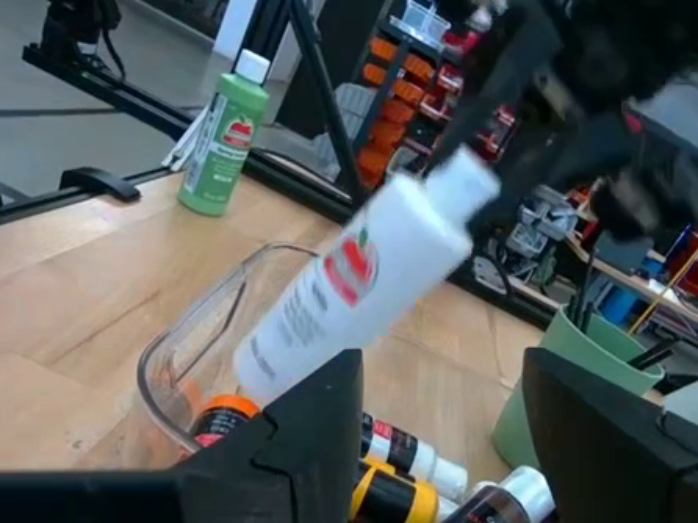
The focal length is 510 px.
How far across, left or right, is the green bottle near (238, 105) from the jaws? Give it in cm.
Close to 15.5 cm left.
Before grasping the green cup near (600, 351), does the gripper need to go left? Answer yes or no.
No.
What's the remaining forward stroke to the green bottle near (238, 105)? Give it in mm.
It's 403 mm.
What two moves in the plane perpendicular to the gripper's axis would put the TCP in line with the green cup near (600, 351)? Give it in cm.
The gripper should go 12.8 cm right and 10.8 cm down.
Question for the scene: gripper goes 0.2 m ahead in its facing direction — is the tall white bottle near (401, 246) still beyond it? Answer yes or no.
No.
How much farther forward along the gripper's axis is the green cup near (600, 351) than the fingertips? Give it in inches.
Estimated 8.2 in.
